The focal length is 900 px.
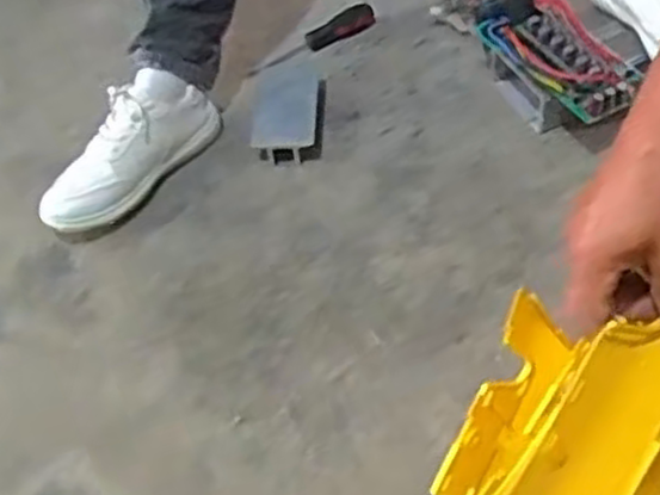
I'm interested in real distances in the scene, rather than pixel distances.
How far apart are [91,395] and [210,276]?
0.588ft

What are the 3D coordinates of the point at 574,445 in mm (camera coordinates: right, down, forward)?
(140, 113, 517)

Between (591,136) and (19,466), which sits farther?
(591,136)

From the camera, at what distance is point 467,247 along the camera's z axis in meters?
1.013

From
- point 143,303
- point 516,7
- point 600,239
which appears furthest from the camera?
point 516,7

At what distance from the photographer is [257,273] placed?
1.007m

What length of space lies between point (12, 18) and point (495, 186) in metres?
0.767

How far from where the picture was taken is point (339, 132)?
112.7 cm

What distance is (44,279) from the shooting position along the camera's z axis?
1.041 metres

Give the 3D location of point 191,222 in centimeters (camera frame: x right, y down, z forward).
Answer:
(-16.0, -2.9, 104.9)

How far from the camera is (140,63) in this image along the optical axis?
1082 mm

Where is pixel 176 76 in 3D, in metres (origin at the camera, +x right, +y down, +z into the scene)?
(-0.182, -0.202, 1.065)

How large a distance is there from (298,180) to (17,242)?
0.336m

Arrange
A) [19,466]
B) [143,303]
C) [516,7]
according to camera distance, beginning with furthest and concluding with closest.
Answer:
[516,7] > [143,303] > [19,466]

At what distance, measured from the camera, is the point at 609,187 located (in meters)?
0.467

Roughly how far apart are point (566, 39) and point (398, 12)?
0.913ft

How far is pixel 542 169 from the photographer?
1063 millimetres

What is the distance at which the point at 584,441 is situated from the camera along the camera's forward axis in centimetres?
51.9

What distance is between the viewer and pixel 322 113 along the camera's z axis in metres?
1.135

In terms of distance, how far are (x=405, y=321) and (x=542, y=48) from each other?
1.234ft

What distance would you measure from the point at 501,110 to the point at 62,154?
1.853 ft

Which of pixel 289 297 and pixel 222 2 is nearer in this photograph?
pixel 289 297

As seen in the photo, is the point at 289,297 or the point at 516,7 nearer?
the point at 289,297
